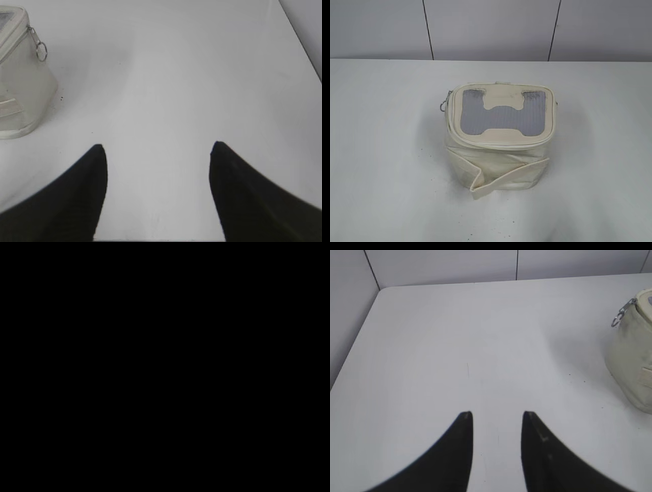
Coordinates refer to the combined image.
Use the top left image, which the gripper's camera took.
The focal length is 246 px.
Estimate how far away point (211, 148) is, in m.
0.38
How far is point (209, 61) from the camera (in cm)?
48.7
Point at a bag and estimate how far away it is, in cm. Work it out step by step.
Location: (22, 90)
Edge pixels: (29, 18), (29, 133)
Size in the image = 133 - 18 = 115 px
Physical size ~ 16.2 cm
Depth = focal length * physical size / size in the image = 246 * 16.2 / 115 = 34.7 cm
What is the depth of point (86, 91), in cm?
43.7
